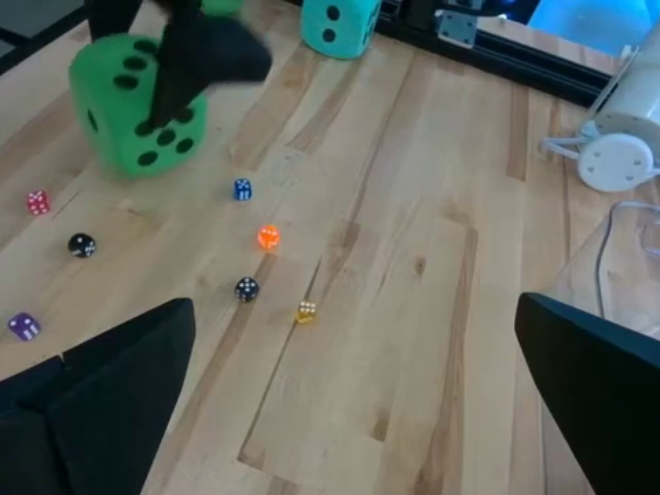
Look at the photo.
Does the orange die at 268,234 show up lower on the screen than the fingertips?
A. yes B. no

B

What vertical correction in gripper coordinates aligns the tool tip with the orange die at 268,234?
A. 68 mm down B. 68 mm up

A

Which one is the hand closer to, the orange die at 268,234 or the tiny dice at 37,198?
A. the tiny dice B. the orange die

B

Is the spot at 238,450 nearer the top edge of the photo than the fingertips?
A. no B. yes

A

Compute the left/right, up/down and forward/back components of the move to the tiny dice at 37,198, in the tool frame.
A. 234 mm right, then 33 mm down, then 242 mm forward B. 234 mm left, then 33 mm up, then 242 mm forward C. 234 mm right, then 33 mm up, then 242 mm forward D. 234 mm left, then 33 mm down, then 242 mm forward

D

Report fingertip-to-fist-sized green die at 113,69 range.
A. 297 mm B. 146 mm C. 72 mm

A

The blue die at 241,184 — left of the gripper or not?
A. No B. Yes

B

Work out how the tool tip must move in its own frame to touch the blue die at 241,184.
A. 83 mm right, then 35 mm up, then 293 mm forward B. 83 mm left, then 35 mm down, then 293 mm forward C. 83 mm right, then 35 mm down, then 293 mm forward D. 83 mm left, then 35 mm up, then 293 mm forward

B

